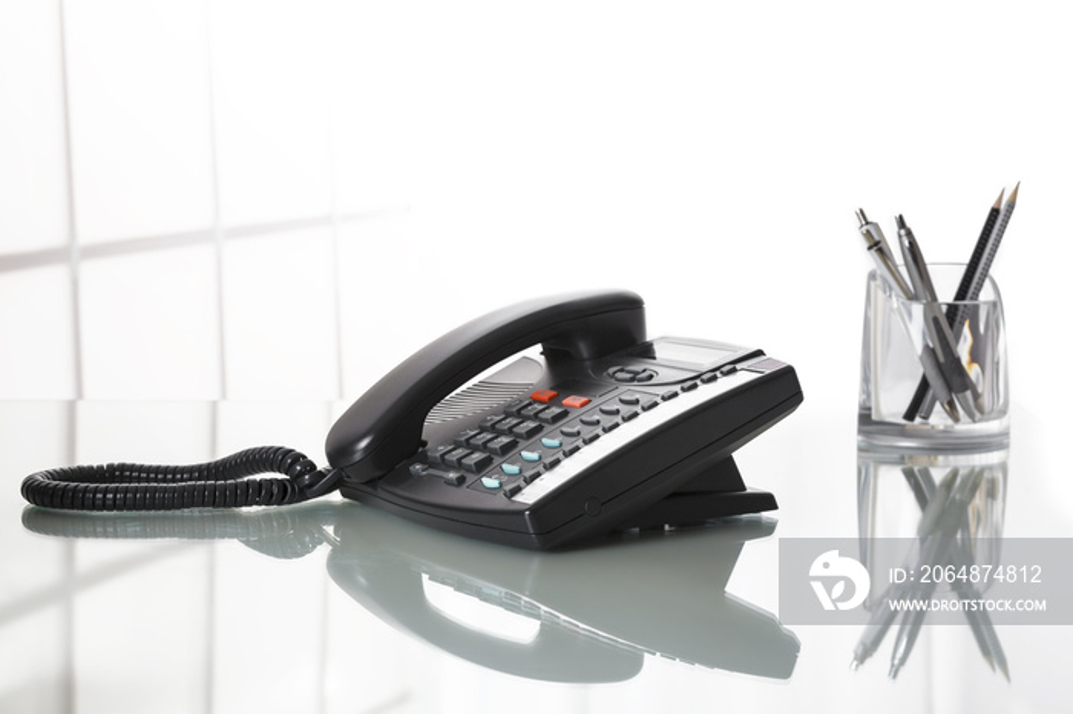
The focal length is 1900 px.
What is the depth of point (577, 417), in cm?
88.4
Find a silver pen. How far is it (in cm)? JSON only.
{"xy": [906, 294], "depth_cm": 104.5}
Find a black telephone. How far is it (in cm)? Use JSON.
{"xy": [506, 434], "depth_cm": 89.0}
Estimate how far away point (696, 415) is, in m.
0.860
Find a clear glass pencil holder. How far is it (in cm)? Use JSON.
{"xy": [934, 368], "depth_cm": 103.0}
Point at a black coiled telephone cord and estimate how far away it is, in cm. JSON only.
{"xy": [186, 483], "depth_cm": 96.5}
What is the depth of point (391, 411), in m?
0.912
